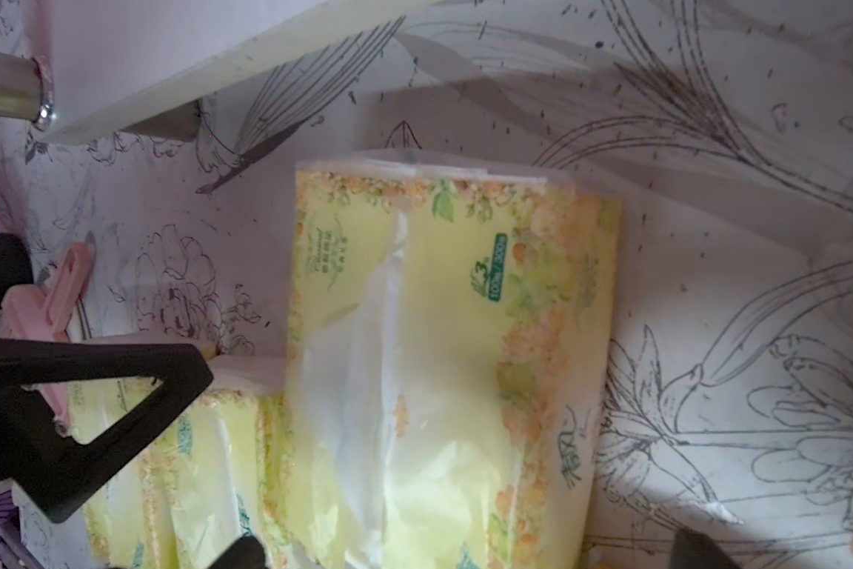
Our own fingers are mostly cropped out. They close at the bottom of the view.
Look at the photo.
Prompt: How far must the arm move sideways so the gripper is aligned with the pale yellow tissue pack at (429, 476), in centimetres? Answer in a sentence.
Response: The arm's lateral step to align the jaws with the pale yellow tissue pack at (429, 476) is 1.1 centimetres to the left.

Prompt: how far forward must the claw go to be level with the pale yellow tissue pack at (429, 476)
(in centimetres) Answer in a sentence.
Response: The approach depth from the fingertips to the pale yellow tissue pack at (429, 476) is about 3.3 centimetres.

